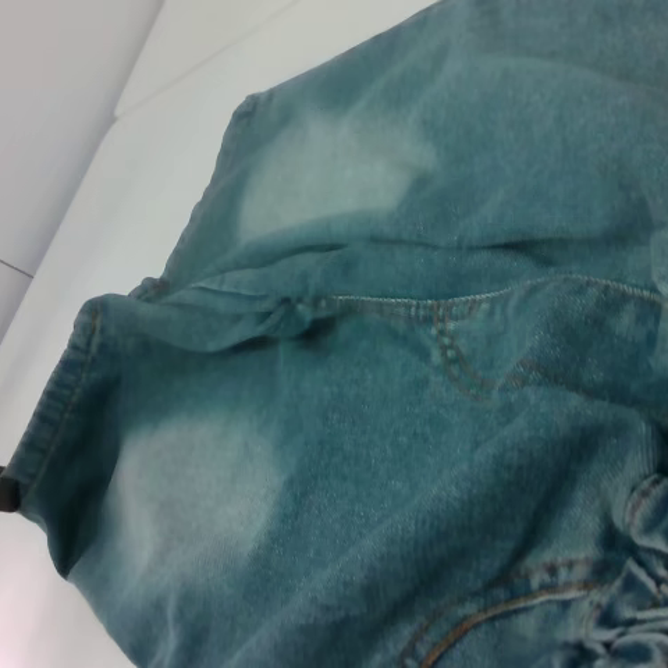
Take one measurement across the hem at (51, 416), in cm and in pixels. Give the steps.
Physical size ≈ 12.2 cm
Opposite edges: (19, 487), (98, 314)
Size in pixels = sqrt((98 - 19)^2 + (487 - 314)^2) = 190 px
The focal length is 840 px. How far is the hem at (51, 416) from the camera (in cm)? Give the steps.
Depth = focal length * physical size / size in pixels = 840 * 12.2 / 190 = 53.9 cm
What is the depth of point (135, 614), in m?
0.41
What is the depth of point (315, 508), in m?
0.34
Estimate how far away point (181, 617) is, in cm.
37.8
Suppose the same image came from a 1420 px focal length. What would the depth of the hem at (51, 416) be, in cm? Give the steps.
Depth = focal length * physical size / size in pixels = 1420 * 12.2 / 190 = 91.2 cm
